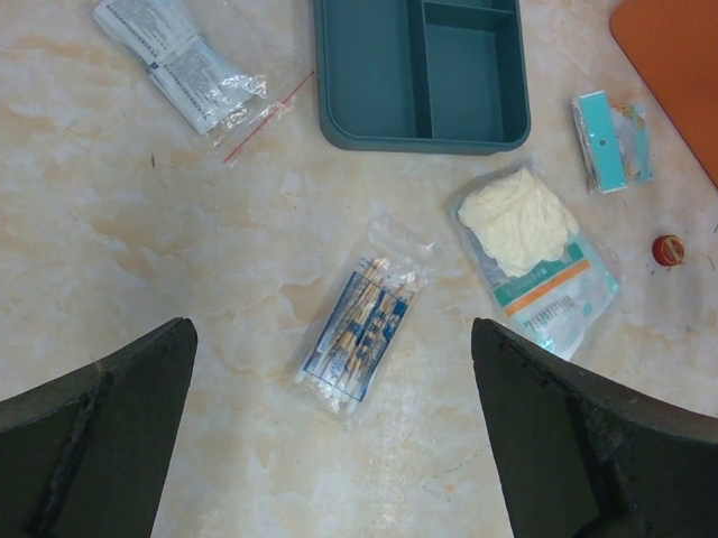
Prompt: camera to the point at (116, 26) longer than camera to the point at (579, 390)? Answer yes or no.
Response: yes

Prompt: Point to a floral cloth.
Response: This image doesn't seem to have a floral cloth in it.

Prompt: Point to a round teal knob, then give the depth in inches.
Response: There isn't a round teal knob in this view.

Prompt: How far does the point at (571, 330) sit from the point at (405, 349) in inches?
Response: It's about 5.3 inches.

